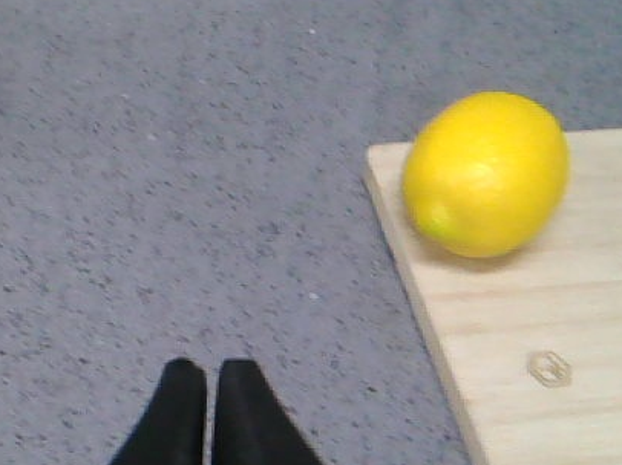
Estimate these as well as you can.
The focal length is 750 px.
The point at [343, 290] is 0 mm above the work surface.
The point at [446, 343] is 20 mm above the work surface.
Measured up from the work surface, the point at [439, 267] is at 19 mm.
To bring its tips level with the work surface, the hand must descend 185 mm.
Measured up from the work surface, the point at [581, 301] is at 19 mm.
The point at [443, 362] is 15 mm above the work surface.
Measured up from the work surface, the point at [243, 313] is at 0 mm.
